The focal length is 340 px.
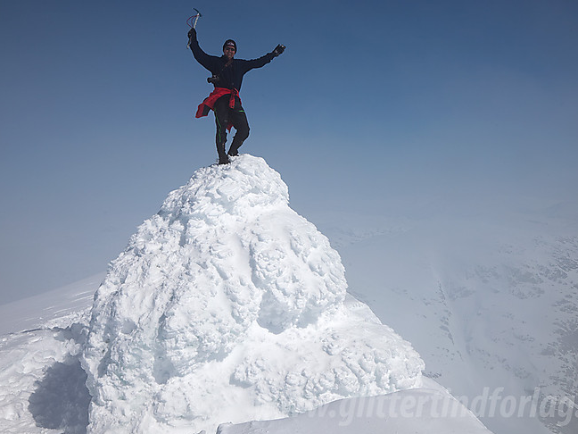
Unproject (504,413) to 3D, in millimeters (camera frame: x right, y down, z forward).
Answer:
(29240, 26650, 46902)

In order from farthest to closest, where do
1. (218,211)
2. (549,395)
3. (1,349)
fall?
1. (549,395)
2. (1,349)
3. (218,211)

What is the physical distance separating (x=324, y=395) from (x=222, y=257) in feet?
7.83

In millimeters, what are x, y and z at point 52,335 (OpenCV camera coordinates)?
(-5855, 2906, 8259)

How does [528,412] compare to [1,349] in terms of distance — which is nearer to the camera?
[1,349]

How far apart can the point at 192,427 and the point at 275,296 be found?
6.73 ft

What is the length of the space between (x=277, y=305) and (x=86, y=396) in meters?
3.98

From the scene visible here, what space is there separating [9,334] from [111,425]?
23.7ft

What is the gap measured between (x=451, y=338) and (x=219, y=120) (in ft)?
256

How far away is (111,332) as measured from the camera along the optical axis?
4983 mm

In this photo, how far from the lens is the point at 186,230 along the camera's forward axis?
222 inches

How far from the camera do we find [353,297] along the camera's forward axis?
23.1ft

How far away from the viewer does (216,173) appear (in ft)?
19.9

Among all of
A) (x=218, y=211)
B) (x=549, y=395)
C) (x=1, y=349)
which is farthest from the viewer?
(x=549, y=395)

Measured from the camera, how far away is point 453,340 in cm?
7046

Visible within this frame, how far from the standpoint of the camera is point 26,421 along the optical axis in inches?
233

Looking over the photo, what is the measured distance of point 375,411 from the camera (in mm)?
4267

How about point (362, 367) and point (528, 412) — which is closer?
point (362, 367)

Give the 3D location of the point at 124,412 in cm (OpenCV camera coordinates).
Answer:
(-230, 270, 470)

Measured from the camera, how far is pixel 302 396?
4561 millimetres

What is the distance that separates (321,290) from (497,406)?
2470 inches

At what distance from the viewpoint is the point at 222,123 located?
605 centimetres
